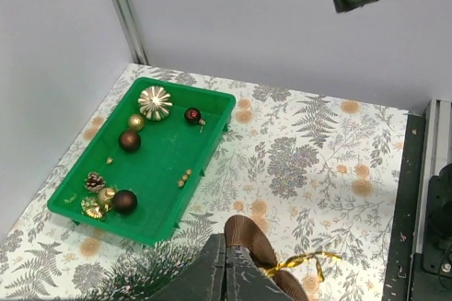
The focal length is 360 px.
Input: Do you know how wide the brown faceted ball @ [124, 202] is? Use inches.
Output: roughly 1.8 inches
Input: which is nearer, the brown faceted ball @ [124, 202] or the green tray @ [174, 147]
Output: the brown faceted ball
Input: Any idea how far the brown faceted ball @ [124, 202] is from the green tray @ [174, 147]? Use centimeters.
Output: roughly 17.8 centimeters
